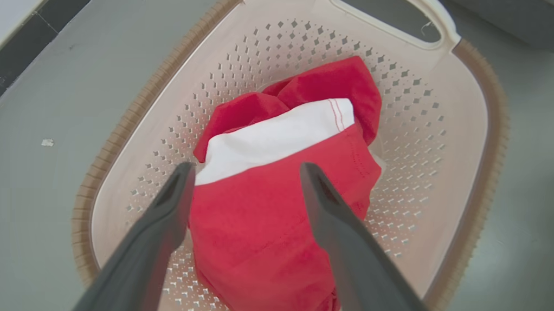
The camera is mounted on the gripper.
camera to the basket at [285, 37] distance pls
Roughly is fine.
247mm
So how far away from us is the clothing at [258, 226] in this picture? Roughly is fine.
195mm
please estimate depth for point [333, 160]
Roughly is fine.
207mm
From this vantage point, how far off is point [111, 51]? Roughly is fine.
328mm
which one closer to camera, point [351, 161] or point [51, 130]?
Point [351, 161]
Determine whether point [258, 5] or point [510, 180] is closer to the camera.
Point [258, 5]
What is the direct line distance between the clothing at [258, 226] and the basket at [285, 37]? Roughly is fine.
174mm
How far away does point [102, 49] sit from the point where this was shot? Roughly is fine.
327mm
